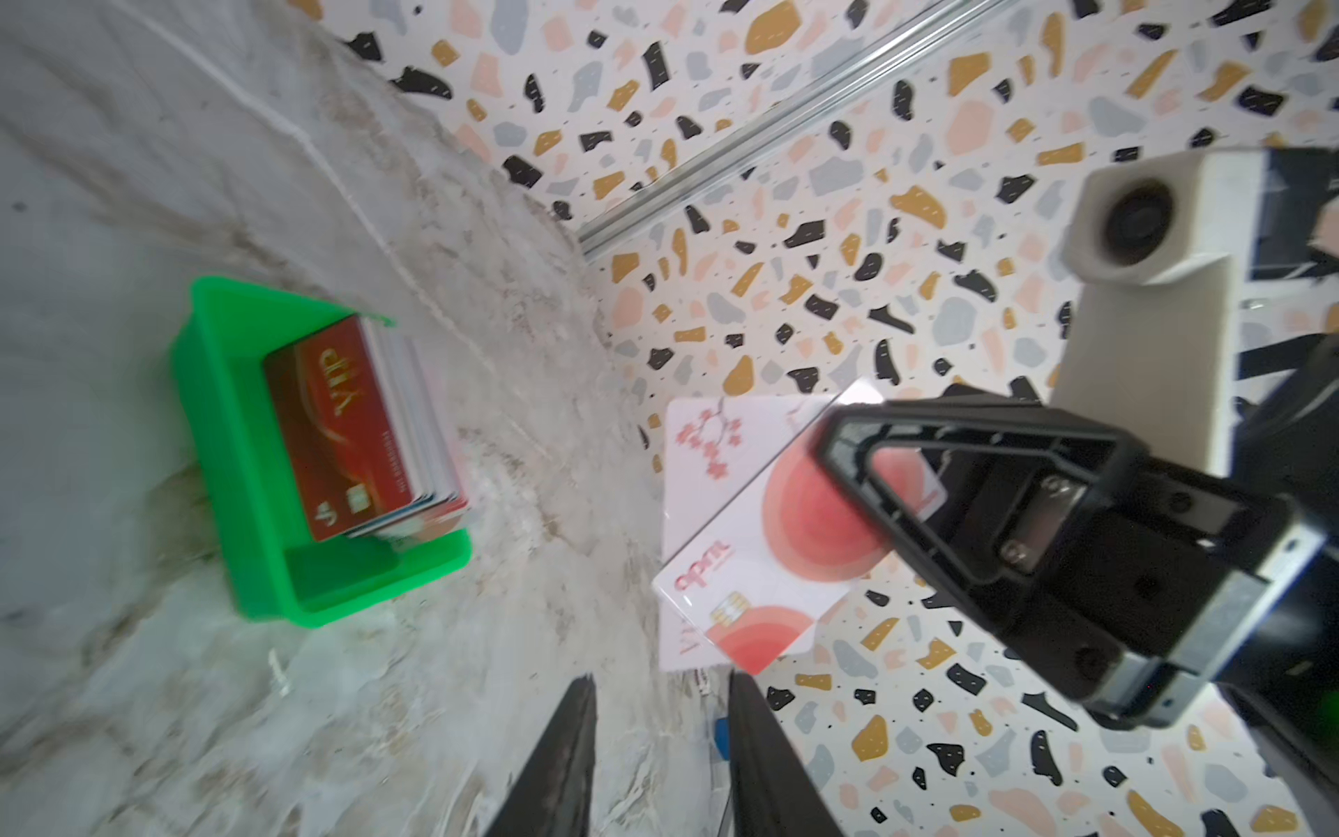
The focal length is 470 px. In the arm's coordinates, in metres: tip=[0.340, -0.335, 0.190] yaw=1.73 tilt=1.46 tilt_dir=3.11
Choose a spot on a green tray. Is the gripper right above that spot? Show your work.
Green tray: pixel (217, 434)
Spot straight below the gripper: below the picture
Error right in the picture ≈ -0.069 m
Error up in the picture ≈ 0.099 m
Picture right, in the arm's axes = (cos(yaw), sin(yaw)) = (cos(1.73), sin(1.73)) = (-0.159, 0.987)
Picture up, in the arm's axes = (-sin(yaw), cos(yaw)) = (-0.987, -0.159)
Move = error right · picture right + error up · picture up = -0.069 · (-0.159, 0.987) + 0.099 · (-0.987, -0.159) = (-0.087, -0.084) m
Goal = tip + move = (0.340, -0.335) + (-0.087, -0.084) = (0.253, -0.419) m
Distance to move = √((-0.087)² + (-0.084)²) = 0.121 m
Lined up (within 0.02 m)? 0.121 ≥ 0.02, so no
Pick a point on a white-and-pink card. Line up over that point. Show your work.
White-and-pink card: pixel (724, 522)
Spot straight below the gripper: below the picture
Error right in the picture ≈ 0.015 m
Error up in the picture ≈ 0.052 m
Picture right, in the arm's axes = (cos(yaw), sin(yaw)) = (cos(1.73), sin(1.73)) = (-0.159, 0.987)
Picture up, in the arm's axes = (-sin(yaw), cos(yaw)) = (-0.987, -0.159)
Move = error right · picture right + error up · picture up = 0.015 · (-0.159, 0.987) + 0.052 · (-0.987, -0.159) = (-0.054, 0.007) m
Goal = tip + move = (0.340, -0.335) + (-0.054, 0.007) = (0.286, -0.328) m
Distance to move = √((-0.054)² + 0.007²) = 0.054 m
Already lined up (within 0.02 m)? 0.054 ≥ 0.02, so no
